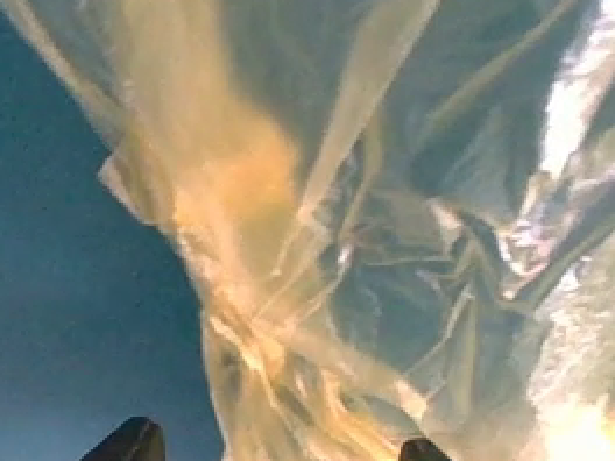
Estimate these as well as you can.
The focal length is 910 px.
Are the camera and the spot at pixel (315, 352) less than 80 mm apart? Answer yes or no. No.
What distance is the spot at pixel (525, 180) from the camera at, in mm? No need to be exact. 112 mm.
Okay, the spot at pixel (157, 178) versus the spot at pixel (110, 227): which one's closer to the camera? The spot at pixel (157, 178).
